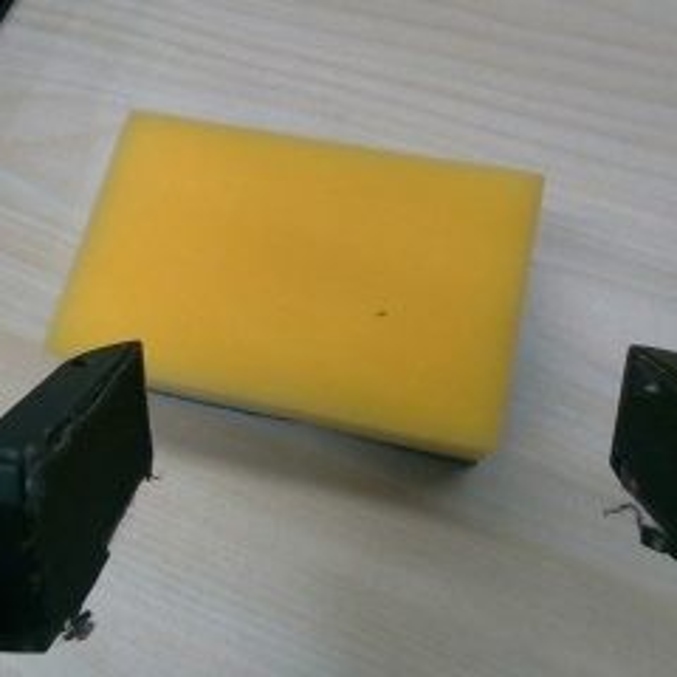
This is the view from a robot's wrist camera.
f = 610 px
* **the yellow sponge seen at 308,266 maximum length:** 4.2 inches
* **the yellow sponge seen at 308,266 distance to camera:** 5.7 inches
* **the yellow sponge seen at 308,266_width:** 2.7 inches
